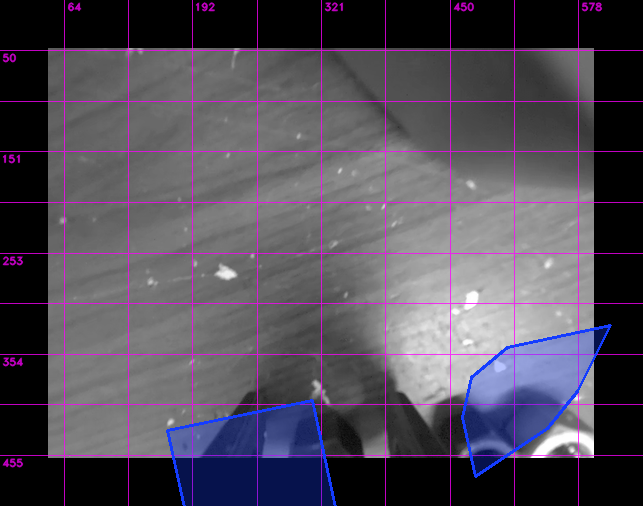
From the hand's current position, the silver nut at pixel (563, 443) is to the right.
